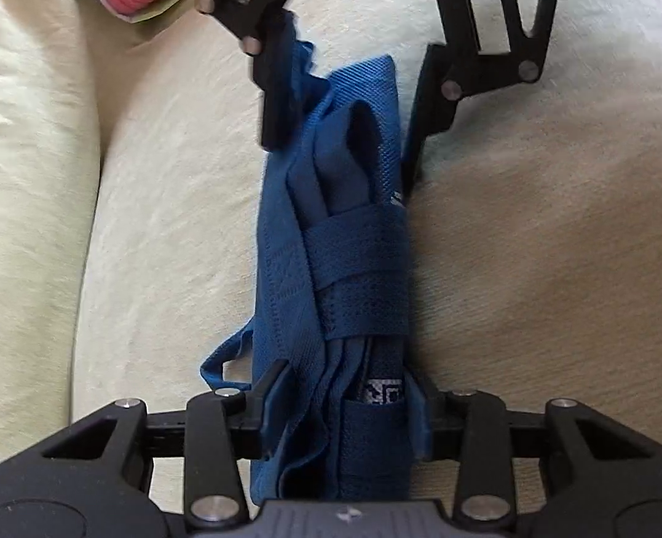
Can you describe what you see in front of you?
A bundle of folded fabric with straps lies on a pale, soft surface that looks like a sofa or cushion. Black gripper jaws are at the bottom of the view, on either side of the bundle, and more black jointed parts reach in from the top. A bit of something pinkish-red shows in the top left corner.
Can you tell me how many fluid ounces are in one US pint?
16 fluid ounces
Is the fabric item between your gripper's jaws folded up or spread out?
Folded up
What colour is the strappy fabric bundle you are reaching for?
Dark blue
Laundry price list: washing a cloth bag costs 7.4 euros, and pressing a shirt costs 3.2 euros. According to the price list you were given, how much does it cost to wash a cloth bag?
Washing a cloth bag costs 7.4 euros.
What depth does the camera see the pale green sofa cushion @ (566,246) at?
14.3 cm.
